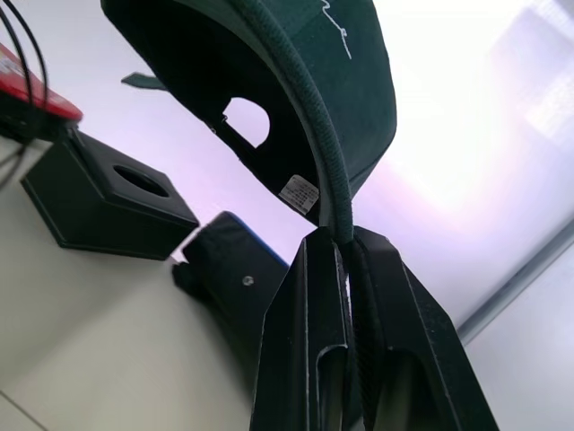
Is the spot at pixel (247,253) less than 9 in out from the lens?
Options: Yes | No

No

Depth check: is the spot at pixel (332,281) in front of the spot at pixel (236,277) from the camera's point of view?
Options: Yes | No

Yes

What's the z-distance of the spot at pixel (511,315) from the camera?
Options: 49.1 in | 28.0 in | 16.0 in | 9.1 in

28.0 in

distance from camera to the spot at pixel (352,228)?
Options: 1.8 in | 3.5 in

3.5 in

What is the distance between the camera and the spot at pixel (413,356)?
Options: 7.6 in | 2.3 in | 13.8 in | 4.2 in

2.3 in

How far away from the viewer does the spot at pixel (292,88) sit?
Options: 3.0 in | 1.5 in

3.0 in

For the log: distance between the spot at pixel (413,356) and the spot at pixel (247,253)?
Options: 27.8 in | 17.4 in

17.4 in

